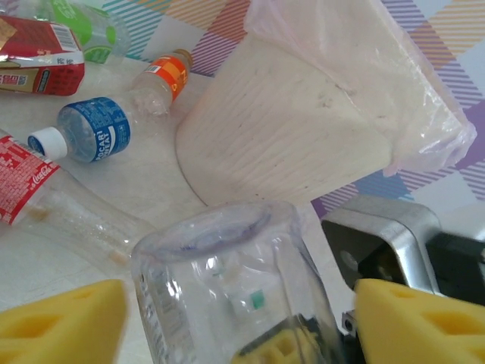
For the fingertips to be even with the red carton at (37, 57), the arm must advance 24.7cm.
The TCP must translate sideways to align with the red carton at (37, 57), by 19.8cm left.
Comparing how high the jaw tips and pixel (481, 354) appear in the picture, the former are higher.
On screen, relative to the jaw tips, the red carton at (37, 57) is higher.
